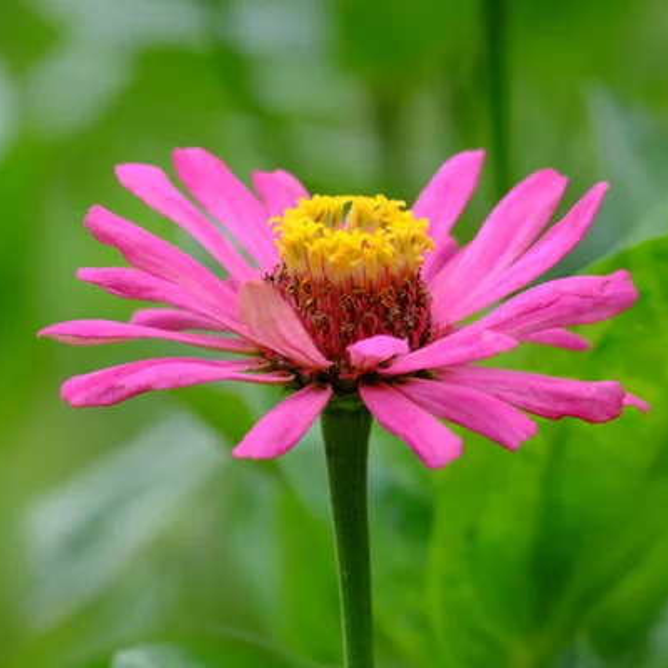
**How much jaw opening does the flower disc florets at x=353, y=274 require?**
Around 0.019 m

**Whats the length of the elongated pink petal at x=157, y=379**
Around 0.024 m

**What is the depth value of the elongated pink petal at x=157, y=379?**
Around 0.225 m

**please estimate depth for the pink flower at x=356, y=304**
Around 0.265 m

